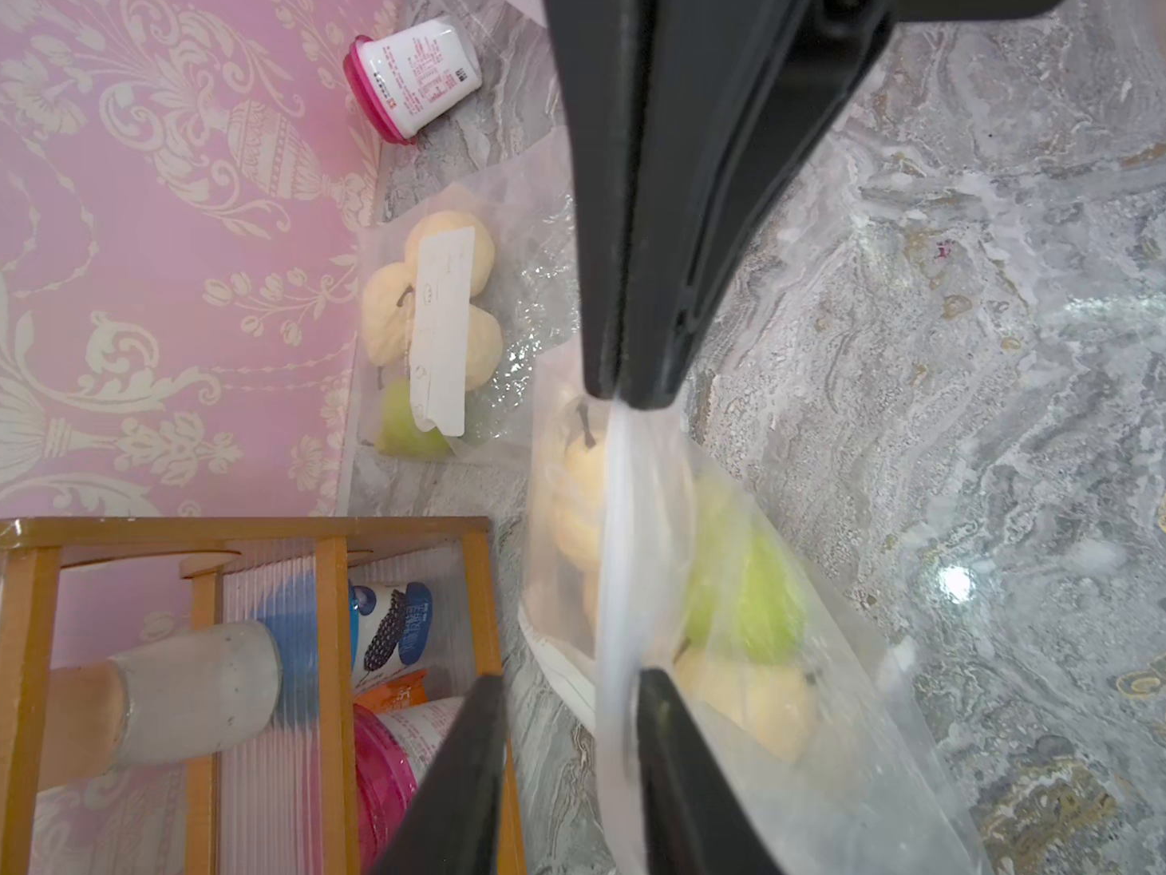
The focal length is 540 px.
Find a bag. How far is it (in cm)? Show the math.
Pixel: (511, 202)
Edges: (463, 461), (470, 176)
Span in the image = sqrt((470 - 463)^2 + (461 - 176)^2) = 285 px
Real span: about 26.6 cm
Depth = focal length * real span / span in the image = 540 * 26.6 / 285 = 50.4 cm
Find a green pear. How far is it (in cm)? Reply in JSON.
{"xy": [399, 425], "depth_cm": 43.2}
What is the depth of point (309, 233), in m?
0.558
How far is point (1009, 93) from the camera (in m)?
0.328
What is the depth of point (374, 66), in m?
0.513
